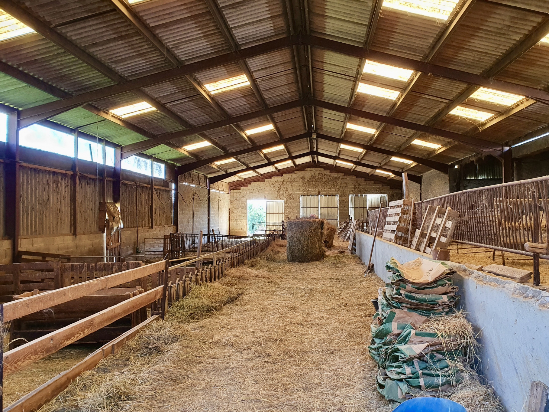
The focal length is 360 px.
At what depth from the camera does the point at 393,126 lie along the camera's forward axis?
14.8m

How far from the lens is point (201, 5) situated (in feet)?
23.6

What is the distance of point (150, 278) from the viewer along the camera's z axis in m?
6.25

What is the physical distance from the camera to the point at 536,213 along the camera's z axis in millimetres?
3921

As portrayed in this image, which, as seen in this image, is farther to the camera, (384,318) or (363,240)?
(363,240)

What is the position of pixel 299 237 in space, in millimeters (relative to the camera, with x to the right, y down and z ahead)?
(883, 1083, 12472)

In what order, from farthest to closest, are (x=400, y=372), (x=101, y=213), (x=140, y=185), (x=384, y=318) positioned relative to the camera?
(x=140, y=185) > (x=101, y=213) > (x=384, y=318) > (x=400, y=372)

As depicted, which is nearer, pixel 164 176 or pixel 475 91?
pixel 475 91

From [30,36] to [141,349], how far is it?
634 centimetres

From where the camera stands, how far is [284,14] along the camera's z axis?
841cm

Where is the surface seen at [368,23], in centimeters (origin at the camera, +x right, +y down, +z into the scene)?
(211, -407, 793)

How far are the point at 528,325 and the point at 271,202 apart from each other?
90.0ft

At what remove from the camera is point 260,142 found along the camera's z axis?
19577mm

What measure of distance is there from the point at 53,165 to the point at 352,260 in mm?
10171

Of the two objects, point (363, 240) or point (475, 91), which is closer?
point (475, 91)

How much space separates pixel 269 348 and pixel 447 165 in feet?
55.6

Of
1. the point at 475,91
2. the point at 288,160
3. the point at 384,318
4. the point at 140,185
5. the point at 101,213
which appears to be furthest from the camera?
the point at 288,160

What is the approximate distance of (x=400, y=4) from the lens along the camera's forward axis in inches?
272

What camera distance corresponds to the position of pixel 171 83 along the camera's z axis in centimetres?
1038

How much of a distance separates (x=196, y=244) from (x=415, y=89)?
1249cm

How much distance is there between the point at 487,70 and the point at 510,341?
8054mm

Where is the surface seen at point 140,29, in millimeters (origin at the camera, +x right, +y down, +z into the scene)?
(-2696, -3541, 7276)

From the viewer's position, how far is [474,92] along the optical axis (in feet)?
32.0
